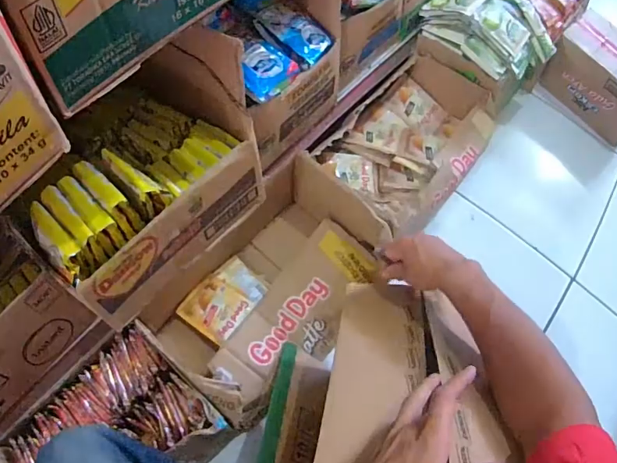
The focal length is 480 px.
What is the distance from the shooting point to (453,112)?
3.148 ft

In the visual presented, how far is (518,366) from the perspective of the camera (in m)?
0.401

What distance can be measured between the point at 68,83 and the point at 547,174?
95.2 cm

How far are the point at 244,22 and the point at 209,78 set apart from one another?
11.7 centimetres

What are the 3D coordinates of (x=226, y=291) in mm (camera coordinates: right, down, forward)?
(-139, 103, 816)

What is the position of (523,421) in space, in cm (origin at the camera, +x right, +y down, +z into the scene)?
(19.2, 16.7, 37.2)

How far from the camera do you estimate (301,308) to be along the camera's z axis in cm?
78.9

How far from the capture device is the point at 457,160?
0.858 m

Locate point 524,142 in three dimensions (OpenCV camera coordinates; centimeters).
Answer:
(49.3, -19.5, 100.2)

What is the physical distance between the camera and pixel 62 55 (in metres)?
0.309

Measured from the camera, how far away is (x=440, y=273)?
55.5 centimetres

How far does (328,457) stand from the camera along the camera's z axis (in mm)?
415

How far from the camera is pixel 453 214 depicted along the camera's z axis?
3.141ft

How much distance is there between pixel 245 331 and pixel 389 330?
10.92 inches

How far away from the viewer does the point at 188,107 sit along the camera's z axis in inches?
27.25

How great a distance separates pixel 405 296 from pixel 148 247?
1.163 ft

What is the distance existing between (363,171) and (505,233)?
31.6cm
